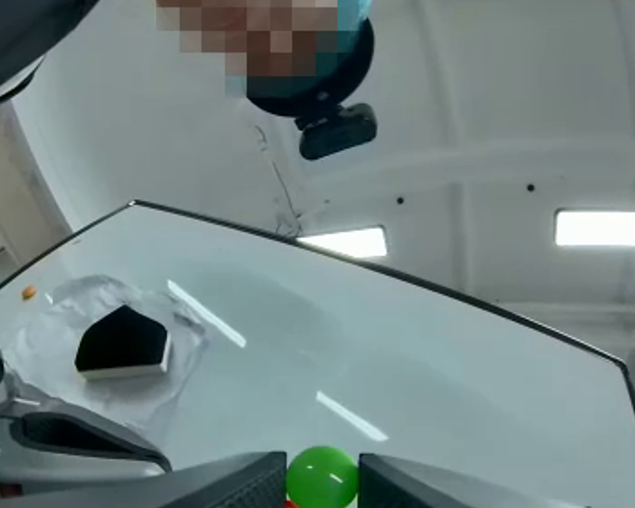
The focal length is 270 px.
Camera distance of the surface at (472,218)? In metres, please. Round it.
2.2 m
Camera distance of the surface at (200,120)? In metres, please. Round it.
2.0 m
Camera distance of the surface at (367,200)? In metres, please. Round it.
2.5 m
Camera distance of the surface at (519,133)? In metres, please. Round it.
1.8 m
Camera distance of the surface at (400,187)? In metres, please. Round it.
2.4 m
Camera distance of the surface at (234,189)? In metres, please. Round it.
2.2 m
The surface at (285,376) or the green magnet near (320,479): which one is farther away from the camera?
the surface at (285,376)
